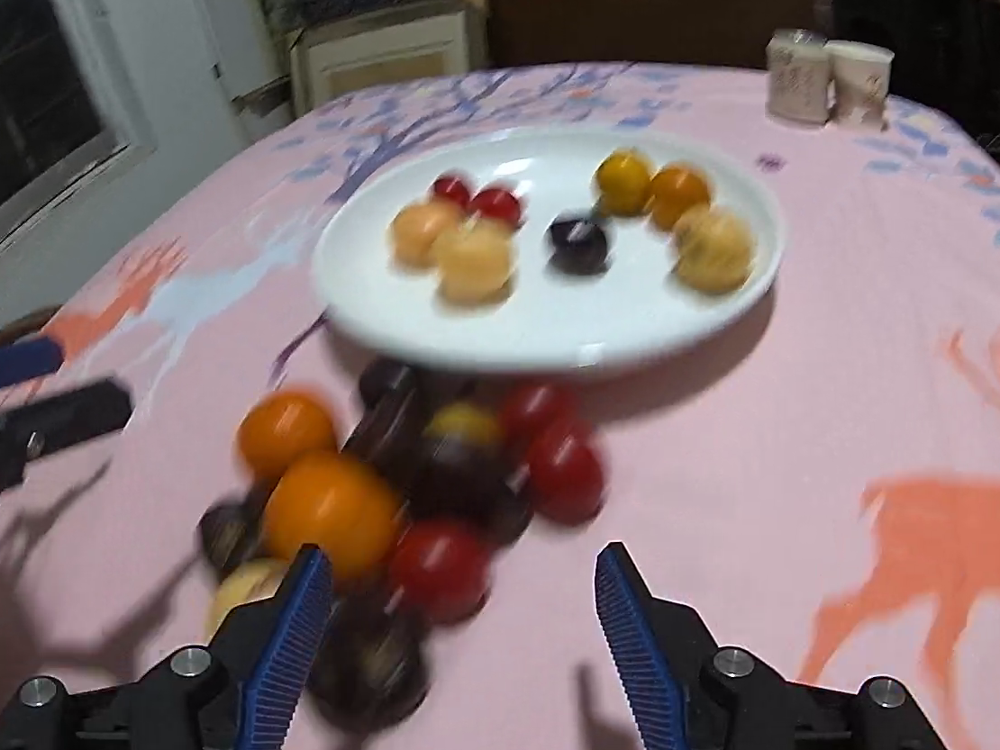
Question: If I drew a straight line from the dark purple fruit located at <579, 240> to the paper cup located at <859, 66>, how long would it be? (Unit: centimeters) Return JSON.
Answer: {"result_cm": 39.8}

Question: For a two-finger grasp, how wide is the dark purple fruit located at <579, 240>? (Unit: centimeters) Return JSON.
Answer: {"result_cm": 2.9}

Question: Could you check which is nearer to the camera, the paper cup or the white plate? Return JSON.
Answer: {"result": "white plate"}

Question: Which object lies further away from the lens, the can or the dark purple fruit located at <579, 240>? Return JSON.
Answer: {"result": "can"}

